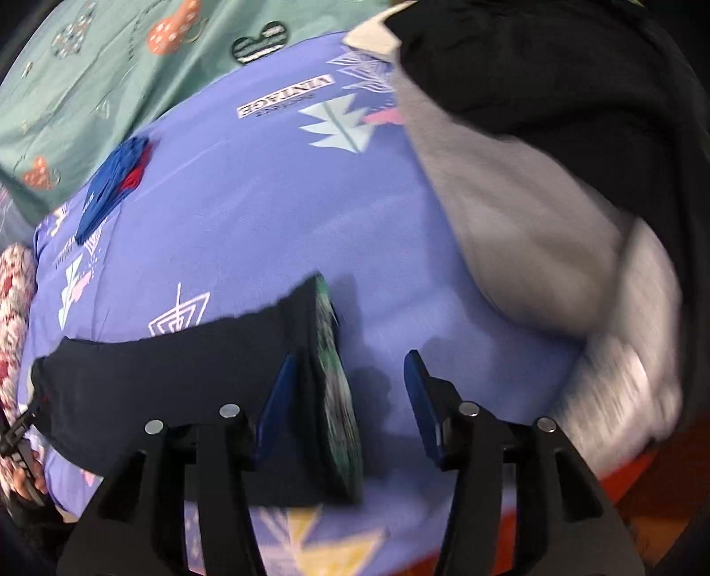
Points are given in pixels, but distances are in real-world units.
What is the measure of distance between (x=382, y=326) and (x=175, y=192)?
1.183ft

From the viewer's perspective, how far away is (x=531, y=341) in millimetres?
129

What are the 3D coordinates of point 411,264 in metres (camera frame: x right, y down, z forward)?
(0.041, -0.018, 0.185)

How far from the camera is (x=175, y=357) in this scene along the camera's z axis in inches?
7.29

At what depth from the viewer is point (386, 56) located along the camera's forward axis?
1.029 ft

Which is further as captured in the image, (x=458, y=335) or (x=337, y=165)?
(x=337, y=165)

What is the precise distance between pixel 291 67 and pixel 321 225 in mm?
429

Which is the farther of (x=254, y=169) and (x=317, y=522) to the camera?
(x=254, y=169)

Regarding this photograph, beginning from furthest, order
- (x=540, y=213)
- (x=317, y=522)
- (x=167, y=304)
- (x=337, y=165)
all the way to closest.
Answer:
(x=337, y=165)
(x=167, y=304)
(x=540, y=213)
(x=317, y=522)

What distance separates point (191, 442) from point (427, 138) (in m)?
0.286

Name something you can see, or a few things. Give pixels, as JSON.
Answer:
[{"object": "green-striped cuff", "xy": [337, 390]}]

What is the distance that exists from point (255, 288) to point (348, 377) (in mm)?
107

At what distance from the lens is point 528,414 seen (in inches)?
4.37

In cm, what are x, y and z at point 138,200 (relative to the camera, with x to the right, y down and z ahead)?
(-36.7, -15.4, 34.5)

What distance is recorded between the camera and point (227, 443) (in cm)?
6.1

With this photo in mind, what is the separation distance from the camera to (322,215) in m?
0.231

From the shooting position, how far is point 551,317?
0.355 ft

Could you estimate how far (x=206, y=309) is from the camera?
0.698ft
